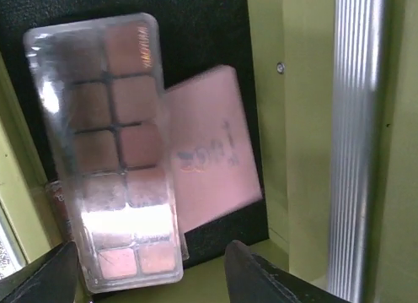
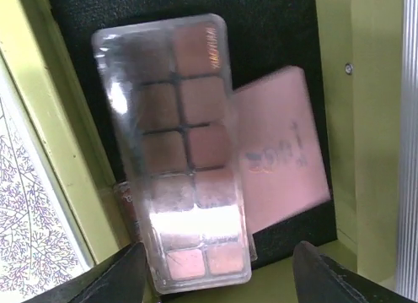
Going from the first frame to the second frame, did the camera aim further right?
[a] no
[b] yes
[a] no
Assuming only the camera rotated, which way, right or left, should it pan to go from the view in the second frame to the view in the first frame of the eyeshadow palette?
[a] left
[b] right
[b] right
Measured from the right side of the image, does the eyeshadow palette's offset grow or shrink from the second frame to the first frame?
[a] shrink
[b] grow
[b] grow
